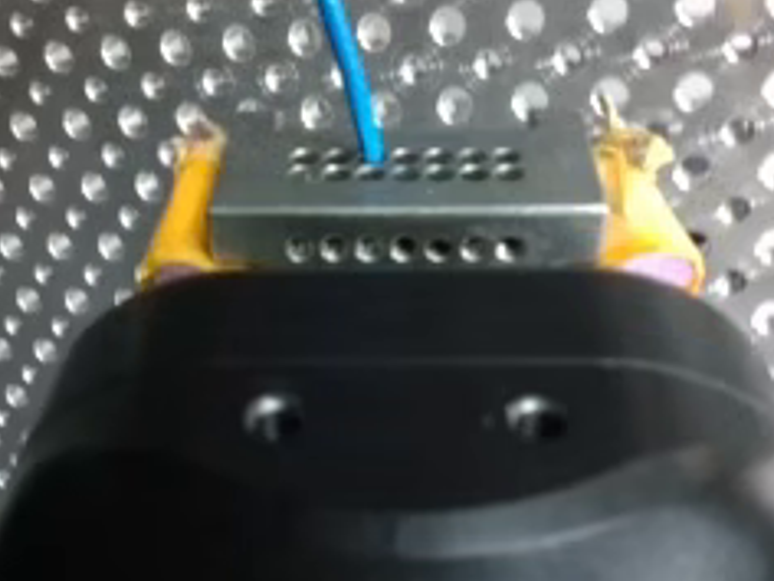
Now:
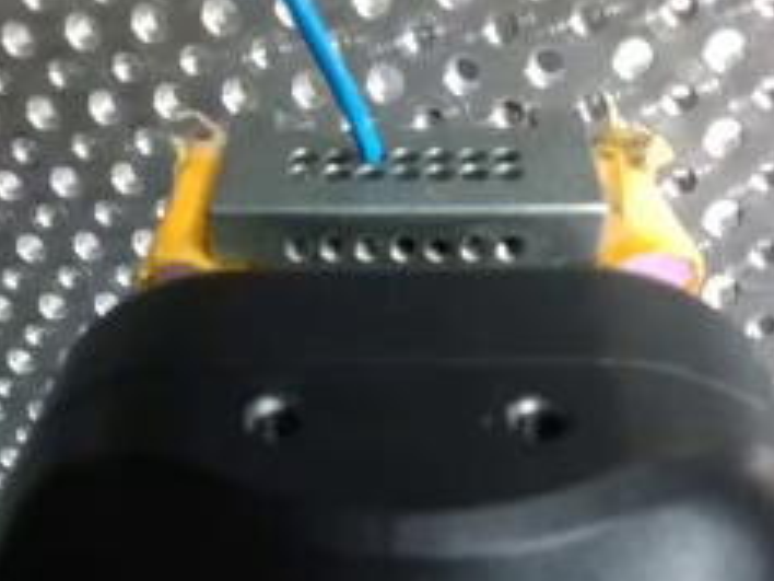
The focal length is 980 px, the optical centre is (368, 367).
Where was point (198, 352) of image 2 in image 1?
on the gripper
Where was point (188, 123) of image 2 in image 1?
hidden
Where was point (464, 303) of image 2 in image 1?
on the gripper
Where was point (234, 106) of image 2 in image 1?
hidden
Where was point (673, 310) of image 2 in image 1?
on the gripper
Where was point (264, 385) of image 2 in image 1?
on the gripper
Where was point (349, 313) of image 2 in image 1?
on the gripper
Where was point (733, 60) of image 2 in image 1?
out of view
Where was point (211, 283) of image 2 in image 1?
on the gripper
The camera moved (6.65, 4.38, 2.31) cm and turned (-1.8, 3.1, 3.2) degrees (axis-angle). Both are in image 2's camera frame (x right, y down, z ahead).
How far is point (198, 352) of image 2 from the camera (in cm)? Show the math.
Match in image 1: it moves with the camera, so can't triangulate
Depth by eye ≈ 8.1 cm
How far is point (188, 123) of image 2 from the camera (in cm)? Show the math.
Match in image 1: hidden, so can't triangulate
Depth by eye ≈ 26.7 cm
